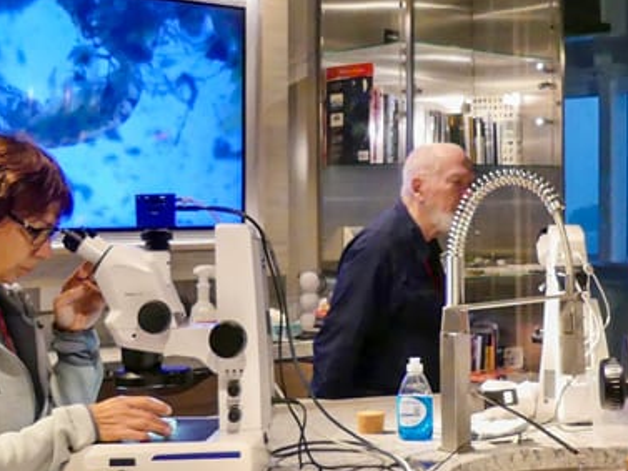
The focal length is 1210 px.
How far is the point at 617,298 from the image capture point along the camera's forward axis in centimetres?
558

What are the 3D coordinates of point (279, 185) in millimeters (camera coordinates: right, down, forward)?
(-143, -208, 5115)

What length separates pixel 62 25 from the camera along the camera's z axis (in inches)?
175

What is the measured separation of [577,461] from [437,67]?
293 cm

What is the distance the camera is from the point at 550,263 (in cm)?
267

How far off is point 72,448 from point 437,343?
73.0 inches

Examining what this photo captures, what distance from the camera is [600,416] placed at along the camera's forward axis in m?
2.55

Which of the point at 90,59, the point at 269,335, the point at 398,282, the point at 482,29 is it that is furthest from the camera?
the point at 482,29

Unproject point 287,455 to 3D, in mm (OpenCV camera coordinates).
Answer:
(-52, 434, 2387)

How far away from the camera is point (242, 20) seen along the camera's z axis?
494 centimetres

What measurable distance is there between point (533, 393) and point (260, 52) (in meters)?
2.68

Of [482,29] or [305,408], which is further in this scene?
[482,29]

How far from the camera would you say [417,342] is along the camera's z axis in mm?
3737

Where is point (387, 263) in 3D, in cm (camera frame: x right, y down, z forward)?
(23, 9, 375)

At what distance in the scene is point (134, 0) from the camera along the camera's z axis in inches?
182

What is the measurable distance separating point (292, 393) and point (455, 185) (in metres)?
1.08

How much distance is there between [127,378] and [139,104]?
8.40 ft

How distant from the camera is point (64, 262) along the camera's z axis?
4413mm

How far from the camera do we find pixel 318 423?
273 cm

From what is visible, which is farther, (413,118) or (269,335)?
(413,118)

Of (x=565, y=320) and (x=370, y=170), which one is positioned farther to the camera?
(x=370, y=170)

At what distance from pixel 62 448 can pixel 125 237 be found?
2586 millimetres

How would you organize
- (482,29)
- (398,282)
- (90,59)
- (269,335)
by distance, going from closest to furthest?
1. (269,335)
2. (398,282)
3. (90,59)
4. (482,29)
